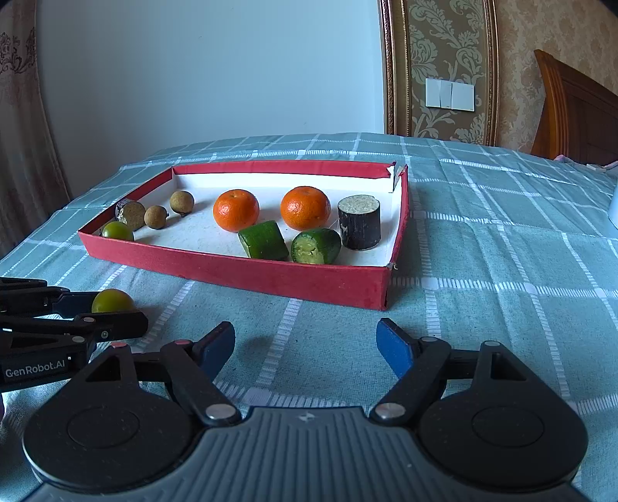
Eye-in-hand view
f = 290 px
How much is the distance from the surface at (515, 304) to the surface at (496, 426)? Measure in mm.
Around 163 mm

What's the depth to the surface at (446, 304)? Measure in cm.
Around 17.6 cm

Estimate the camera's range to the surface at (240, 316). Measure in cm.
Around 18.5 cm

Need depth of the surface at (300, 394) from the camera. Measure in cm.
Around 13.6 cm

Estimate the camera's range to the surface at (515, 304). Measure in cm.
Around 16.5 cm

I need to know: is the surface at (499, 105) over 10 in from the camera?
Yes

